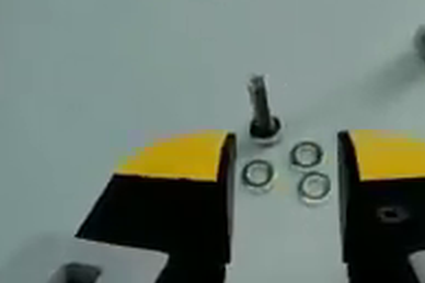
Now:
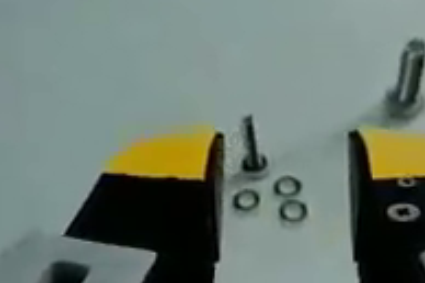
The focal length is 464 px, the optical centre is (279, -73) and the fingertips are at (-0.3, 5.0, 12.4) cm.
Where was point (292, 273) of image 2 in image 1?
[311, 257]
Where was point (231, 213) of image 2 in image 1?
[240, 195]
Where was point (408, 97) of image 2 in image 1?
out of view
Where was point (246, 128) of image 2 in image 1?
[256, 90]
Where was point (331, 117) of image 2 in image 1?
[354, 67]
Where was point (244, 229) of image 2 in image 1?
[255, 209]
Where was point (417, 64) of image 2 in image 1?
out of view
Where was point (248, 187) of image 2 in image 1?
[259, 157]
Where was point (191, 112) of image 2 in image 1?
[191, 63]
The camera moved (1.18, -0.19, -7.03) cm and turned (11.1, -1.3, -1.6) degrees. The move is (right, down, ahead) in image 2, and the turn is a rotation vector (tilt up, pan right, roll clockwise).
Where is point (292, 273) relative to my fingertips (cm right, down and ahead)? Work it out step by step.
Same point in image 1: (311, 257)
Lens distortion: significant, but it mostly cancels in the depth
Without the rotation = (311, 257) rotated by (-11.1, 1.3, 1.6) degrees = (316, 418)
Parallax in y = 418 - 273 = 145 px
Pixels from centre = 418 - (-73) = 491 px
Depth = (focal length × move down - pixels from centre × move ahead) / parallax = (464 × (-0.19) - 491 × (-7.03)) / 145 = (-88.16 - (-3451.73)) / 145 = 3363.57 / 145 = 23.2 cm
Right of the camera ≈ 0.8 cm
Down from the camera ≈ 21.6 cm
From the fingertips = (right, down, depth) - fingertips = (0.8, 21.6, 23.2) - (-0.3, 5.0, 12.4) = (1.1, 16.6, 10.8) cm
Between the fingers? no
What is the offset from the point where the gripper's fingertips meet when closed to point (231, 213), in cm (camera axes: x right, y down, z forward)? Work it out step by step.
Same point in image 1: (240, 195)
Lens distortion: too large to triangulate
Depth by eye ≈ 27.0 cm
Right of the camera ≈ -3.3 cm
Down from the camera ≈ 19.4 cm
From the fingertips = (right, down, depth) - fingertips = (-3.3, 19.4, 27.0) - (-0.3, 5.0, 12.4) = (-3.0, 14.4, 14.6) cm
Between the fingers? no
